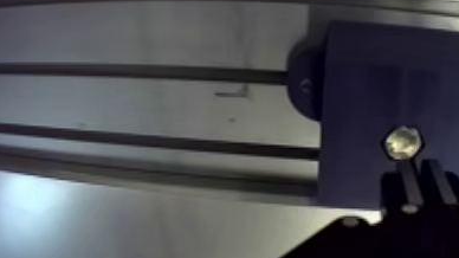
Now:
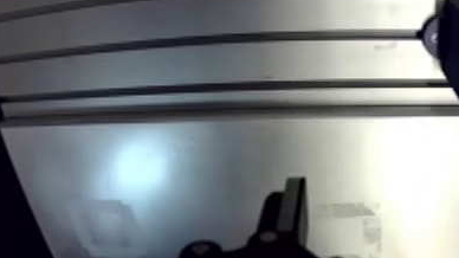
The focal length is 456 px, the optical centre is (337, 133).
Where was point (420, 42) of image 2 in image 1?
[284, 89]
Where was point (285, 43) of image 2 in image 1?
[100, 79]
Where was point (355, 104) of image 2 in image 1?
[197, 173]
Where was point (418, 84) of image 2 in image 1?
[288, 153]
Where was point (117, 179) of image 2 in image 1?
out of view
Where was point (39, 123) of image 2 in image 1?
out of view
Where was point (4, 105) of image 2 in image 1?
out of view
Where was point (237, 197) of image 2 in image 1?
out of view
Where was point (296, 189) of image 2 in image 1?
on the gripper
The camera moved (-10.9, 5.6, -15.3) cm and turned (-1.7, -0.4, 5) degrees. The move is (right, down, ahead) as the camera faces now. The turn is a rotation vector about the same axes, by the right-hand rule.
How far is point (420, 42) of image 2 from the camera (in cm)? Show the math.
In image 1: (284, 89)
Lens distortion: small
With the camera's turn undone = (284, 89) rotated by (1.7, 0.4, -5) degrees = (283, 80)
Disparity in x = 283 − 420 = -137 px
Pixels from centre = 283 − 337 = -54 px
Depth = (focal length × move right − pixels from centre × move ahead) / disparity = (456 × (-10.9) − (-54) × (-15.3)) / (-137) = (-4970.4 − 826.2) / (-137) = -5796.6 / (-137) = 42.3 cm
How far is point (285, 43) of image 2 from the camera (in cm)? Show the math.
In image 1: (100, 79)
Lens distortion: too large to triangulate
Depth ≈ 42.1 cm
